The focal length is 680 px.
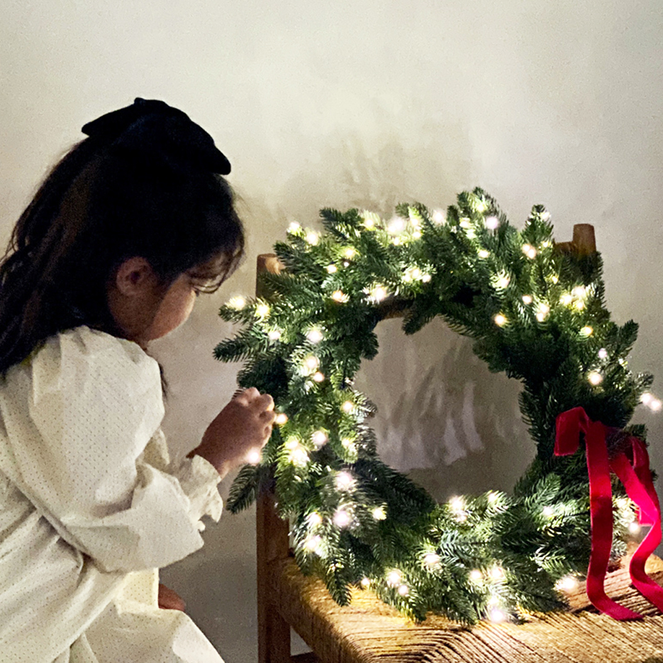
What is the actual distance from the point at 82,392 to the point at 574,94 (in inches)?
44.1

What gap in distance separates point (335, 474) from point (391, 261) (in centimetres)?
28

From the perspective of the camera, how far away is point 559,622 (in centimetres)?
77

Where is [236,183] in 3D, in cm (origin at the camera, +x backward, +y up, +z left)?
(-110, 24, 16)

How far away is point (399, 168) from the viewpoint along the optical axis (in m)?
1.21

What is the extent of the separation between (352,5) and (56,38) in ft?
1.59

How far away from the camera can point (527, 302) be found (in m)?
0.87

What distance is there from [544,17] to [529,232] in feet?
1.92

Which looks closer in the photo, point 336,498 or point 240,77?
point 336,498

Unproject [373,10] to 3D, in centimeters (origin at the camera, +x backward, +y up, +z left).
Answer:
(-117, 56, -7)

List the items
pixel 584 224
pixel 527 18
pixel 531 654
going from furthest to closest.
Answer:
pixel 527 18 > pixel 584 224 > pixel 531 654

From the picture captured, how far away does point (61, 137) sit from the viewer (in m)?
1.00

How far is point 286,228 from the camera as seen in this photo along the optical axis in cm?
115

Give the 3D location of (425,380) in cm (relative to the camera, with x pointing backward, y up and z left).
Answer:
(-127, -9, -18)

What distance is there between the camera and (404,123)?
121cm

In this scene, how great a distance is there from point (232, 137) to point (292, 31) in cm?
21

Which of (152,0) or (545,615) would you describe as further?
(152,0)

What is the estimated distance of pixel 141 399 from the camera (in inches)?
25.0

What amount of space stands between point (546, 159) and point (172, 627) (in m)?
1.06

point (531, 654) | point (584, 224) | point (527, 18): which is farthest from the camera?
point (527, 18)

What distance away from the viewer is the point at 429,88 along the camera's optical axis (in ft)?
3.99

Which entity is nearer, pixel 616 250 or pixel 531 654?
pixel 531 654

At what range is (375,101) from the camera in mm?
1186
